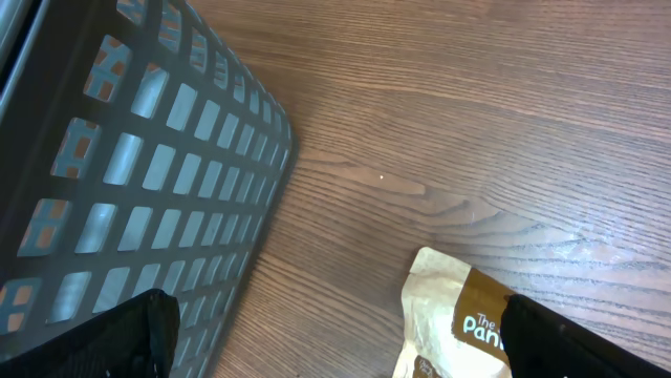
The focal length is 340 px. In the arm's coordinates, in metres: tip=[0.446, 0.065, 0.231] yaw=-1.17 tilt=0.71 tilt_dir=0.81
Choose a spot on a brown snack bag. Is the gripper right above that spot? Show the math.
Brown snack bag: pixel (453, 298)
Going straight down, the gripper lands at: (413, 272)
Gap right in the picture ~ 0.032 m
Gap up in the picture ~ -0.019 m
Picture right, in the arm's axes = (cos(yaw), sin(yaw)) = (cos(-1.17), sin(-1.17)) = (0.390, -0.921)
Picture up, in the arm's axes = (-sin(yaw), cos(yaw)) = (0.921, 0.390)
Move = gap right * picture right + gap up * picture up = 0.032 * (0.390, -0.921) + (-0.019) * (0.921, 0.390) = (-0.005, -0.037) m
Target = tip + move = (0.446, 0.065) + (-0.005, -0.037) = (0.441, 0.028) m
Distance to move = sqrt((-0.005)**2 + (-0.037)**2) = 0.037 m
Lined up (within 0.02 m)? 0.037 >= 0.02, so no
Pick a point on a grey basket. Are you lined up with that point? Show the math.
Grey basket: pixel (150, 145)
Going straight down, the gripper lands at: (413, 272)
Gap right in the picture ~ -0.115 m
Gap up in the picture ~ 0.070 m
Picture right, in the arm's axes = (cos(yaw), sin(yaw)) = (cos(-1.17), sin(-1.17)) = (0.390, -0.921)
Picture up, in the arm's axes = (-sin(yaw), cos(yaw)) = (0.921, 0.390)
Move = gap right * picture right + gap up * picture up = -0.115 * (0.390, -0.921) + 0.070 * (0.921, 0.390) = (0.020, 0.133) m
Target = tip + move = (0.446, 0.065) + (0.020, 0.133) = (0.466, 0.198) m
Distance to move = sqrt(0.020**2 + 0.133**2) = 0.134 m
Lined up (within 0.02 m)? 0.134 >= 0.02, so no
